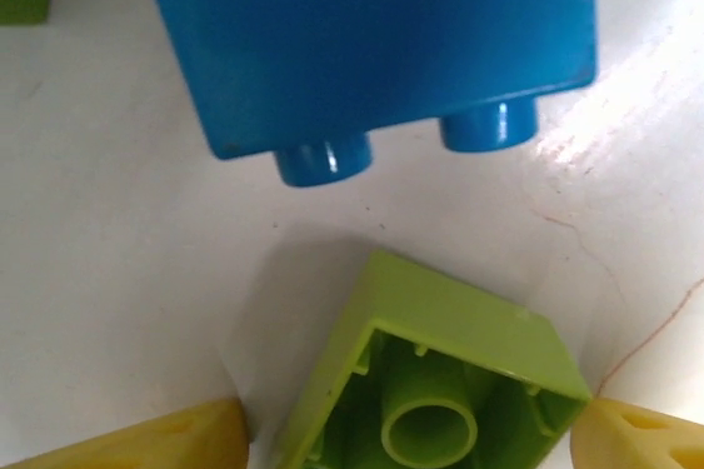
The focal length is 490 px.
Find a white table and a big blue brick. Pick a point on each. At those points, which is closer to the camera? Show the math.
White table: pixel (113, 305), depth ~ 8.0 cm
Big blue brick: pixel (375, 30), depth ~ 3.6 cm
Comparison: 3.6 < 8.0
Closer to the camera: big blue brick
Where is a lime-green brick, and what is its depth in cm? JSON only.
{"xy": [432, 424], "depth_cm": 7.3}
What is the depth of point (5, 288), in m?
0.078
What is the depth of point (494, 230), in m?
0.077
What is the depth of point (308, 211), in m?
0.074
